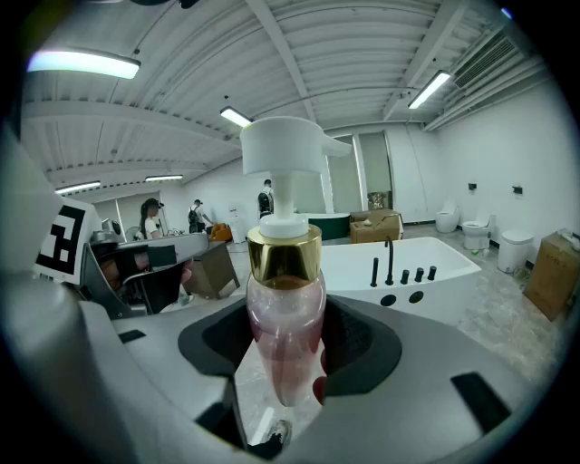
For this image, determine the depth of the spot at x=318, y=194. About 350.7 centimetres.
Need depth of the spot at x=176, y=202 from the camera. Maybe 443.2 centimetres.
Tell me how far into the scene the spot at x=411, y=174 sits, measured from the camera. Its depth is about 253.1 centimetres.
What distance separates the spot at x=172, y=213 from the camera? 433.1 centimetres, roughly.
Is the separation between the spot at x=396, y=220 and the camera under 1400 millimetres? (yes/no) no
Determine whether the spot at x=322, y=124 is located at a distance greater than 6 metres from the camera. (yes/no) no
